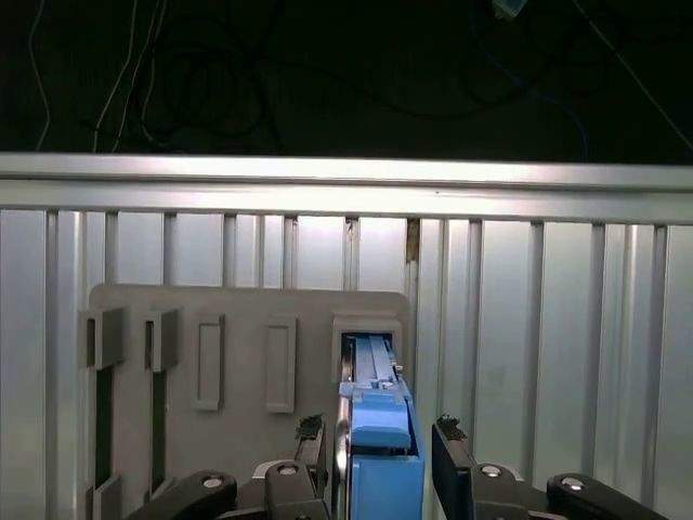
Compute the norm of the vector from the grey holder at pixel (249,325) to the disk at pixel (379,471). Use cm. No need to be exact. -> Approximately 17 cm
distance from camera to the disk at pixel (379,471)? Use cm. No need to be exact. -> Approximately 12 cm
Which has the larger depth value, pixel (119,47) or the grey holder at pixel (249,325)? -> Pixel (119,47)
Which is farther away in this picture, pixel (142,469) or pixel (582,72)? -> Pixel (582,72)
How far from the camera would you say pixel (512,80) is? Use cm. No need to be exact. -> Approximately 106 cm
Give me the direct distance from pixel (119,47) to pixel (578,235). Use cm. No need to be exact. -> Approximately 127 cm
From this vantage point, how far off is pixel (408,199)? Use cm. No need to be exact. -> Approximately 28 cm
